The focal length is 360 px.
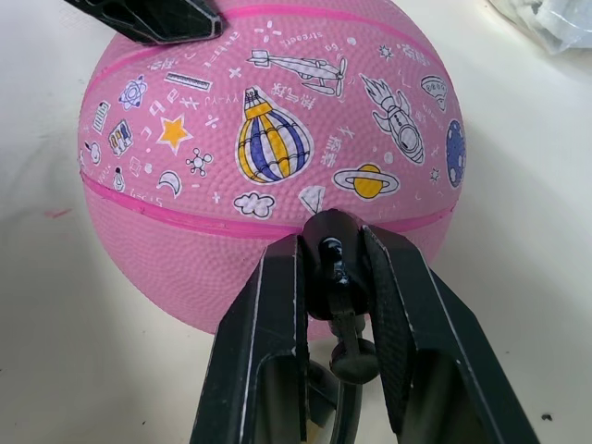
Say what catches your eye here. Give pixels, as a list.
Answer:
- needle [331, 251]

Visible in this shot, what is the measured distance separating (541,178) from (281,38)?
0.26m

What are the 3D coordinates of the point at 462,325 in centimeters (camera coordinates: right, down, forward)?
(2.9, 1.8, 6.3)

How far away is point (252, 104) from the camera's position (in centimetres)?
10.1

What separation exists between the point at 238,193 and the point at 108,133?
0.175ft

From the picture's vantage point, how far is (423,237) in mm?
122

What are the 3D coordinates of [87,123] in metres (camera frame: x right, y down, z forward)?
(-0.075, -0.035, 0.128)

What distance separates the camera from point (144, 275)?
127 mm

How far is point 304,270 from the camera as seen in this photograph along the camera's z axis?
0.09 meters

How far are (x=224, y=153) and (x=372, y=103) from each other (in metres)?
0.05

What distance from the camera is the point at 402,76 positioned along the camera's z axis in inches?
4.62

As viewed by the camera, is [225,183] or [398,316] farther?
[225,183]

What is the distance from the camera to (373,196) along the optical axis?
106 millimetres

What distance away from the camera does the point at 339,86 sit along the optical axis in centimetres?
10.6

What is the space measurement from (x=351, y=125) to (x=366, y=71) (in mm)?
21

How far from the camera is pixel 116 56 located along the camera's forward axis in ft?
0.42
